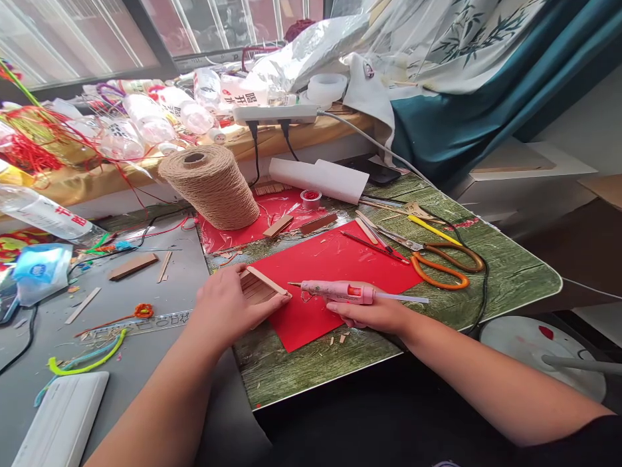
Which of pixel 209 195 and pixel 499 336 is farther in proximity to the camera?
pixel 499 336

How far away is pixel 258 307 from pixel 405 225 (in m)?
0.373

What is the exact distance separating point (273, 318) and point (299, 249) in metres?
0.177

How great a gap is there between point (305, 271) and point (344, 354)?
18.3 cm

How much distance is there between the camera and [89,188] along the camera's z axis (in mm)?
403

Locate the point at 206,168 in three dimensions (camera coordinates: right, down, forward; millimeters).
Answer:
(-167, -137, 331)

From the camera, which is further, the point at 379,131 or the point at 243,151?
the point at 379,131

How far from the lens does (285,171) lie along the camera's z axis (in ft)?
1.615

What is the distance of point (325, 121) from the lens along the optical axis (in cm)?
47.8

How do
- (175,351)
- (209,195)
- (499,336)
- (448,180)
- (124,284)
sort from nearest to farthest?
(175,351) < (209,195) < (124,284) < (448,180) < (499,336)

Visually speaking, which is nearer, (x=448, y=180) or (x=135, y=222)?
(x=135, y=222)

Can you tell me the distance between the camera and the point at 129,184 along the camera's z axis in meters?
0.425

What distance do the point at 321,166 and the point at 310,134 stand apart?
95 mm

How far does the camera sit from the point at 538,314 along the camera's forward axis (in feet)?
3.135

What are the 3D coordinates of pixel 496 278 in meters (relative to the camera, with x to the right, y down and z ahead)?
(0.335, 0.109, 0.394)

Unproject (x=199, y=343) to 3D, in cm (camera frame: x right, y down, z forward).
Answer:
(-13.5, 17.7, 24.2)

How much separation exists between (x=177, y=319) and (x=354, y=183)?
49.2cm

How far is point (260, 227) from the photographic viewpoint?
48.0 cm

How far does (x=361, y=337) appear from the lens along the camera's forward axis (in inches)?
13.05

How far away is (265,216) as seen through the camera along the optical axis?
1.651 ft

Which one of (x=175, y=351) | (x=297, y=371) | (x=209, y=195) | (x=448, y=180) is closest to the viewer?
(x=175, y=351)

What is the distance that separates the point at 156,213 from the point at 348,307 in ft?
1.822

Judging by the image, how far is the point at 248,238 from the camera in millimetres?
460
